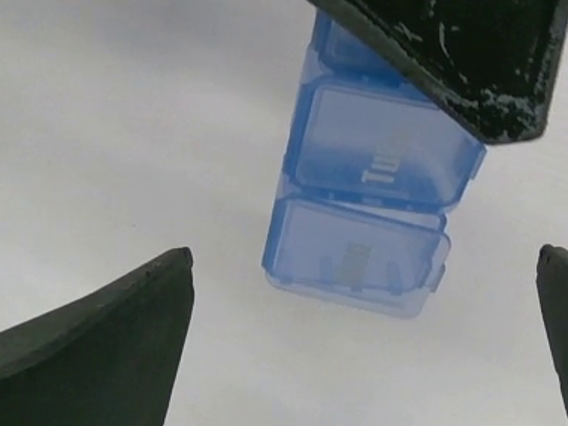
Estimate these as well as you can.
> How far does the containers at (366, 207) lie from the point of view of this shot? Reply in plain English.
Somewhere near 12.5 cm.
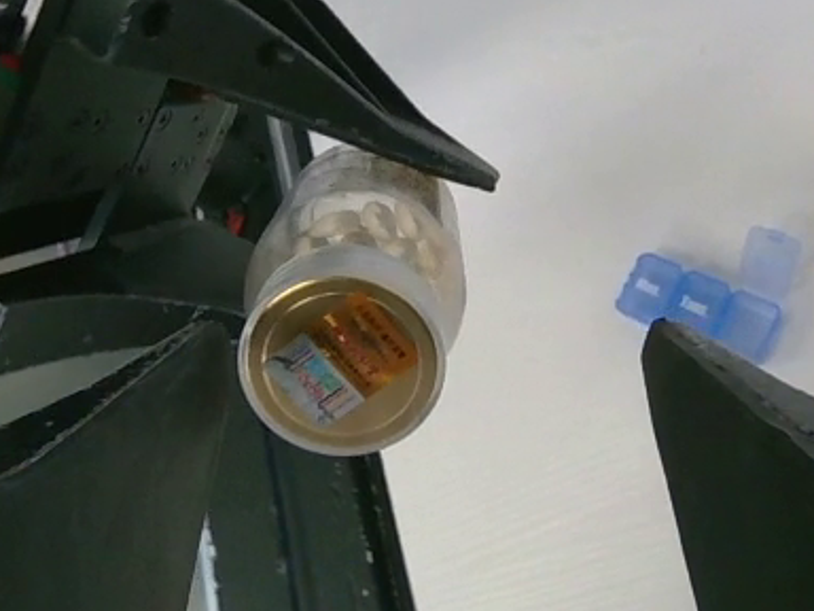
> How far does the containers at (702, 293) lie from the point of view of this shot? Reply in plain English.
Somewhere near 46.7 cm.
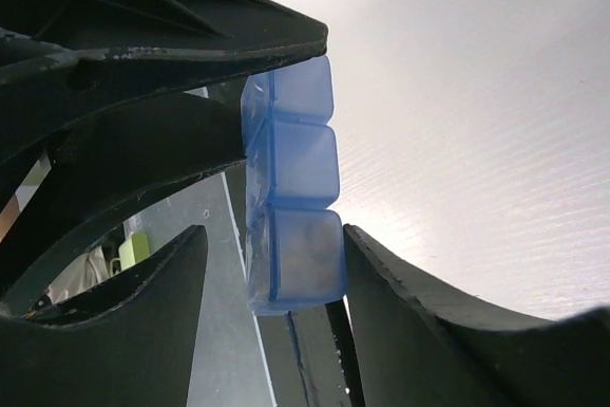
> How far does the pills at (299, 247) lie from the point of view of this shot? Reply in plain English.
Somewhere near 12.5 cm.
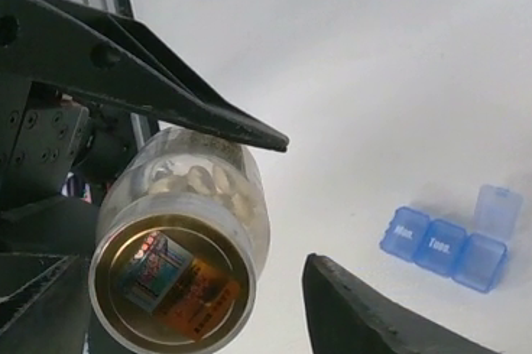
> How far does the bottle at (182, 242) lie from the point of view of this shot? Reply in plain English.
Somewhere near 13.2 cm.
